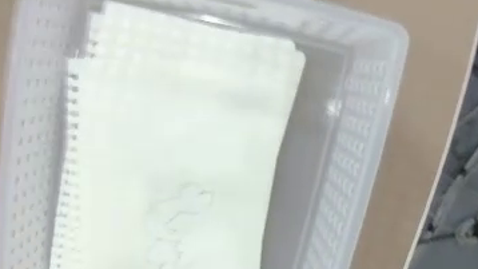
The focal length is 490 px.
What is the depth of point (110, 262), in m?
0.353
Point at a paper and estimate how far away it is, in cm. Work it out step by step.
Pixel: (180, 102)
Edges: (65, 160), (269, 198)
Span in pixels = √((269 - 65)² + (198 - 160)²) = 208 px
Physical span ≈ 14.7 cm
Distance from the camera = focal length · physical span / span in pixels = 490 · 14.7 / 208 = 34.6 cm
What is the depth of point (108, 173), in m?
0.335
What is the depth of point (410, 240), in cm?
35.2
